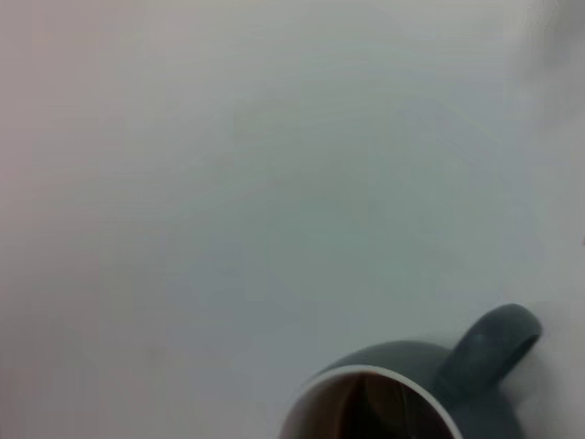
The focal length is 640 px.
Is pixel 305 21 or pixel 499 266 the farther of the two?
pixel 305 21

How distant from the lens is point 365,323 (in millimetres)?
330

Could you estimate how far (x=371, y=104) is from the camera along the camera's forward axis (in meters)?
0.345

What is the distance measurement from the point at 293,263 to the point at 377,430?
0.097m

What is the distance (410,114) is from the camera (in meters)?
0.334

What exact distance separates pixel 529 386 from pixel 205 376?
0.576ft

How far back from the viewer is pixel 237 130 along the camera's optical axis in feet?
1.249

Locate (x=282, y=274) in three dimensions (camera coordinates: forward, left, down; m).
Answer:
(0.355, 0.006, 0.030)

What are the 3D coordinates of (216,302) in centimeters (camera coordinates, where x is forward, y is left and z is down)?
(37.3, 4.4, 4.8)

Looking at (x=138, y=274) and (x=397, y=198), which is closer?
(x=397, y=198)

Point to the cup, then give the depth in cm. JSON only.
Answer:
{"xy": [417, 412], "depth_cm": 30.5}

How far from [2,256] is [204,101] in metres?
0.190

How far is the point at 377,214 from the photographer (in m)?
0.335

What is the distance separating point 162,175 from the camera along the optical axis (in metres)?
0.402

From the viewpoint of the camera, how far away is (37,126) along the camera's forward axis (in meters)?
0.457

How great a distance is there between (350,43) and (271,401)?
0.660 feet

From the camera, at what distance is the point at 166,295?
389mm
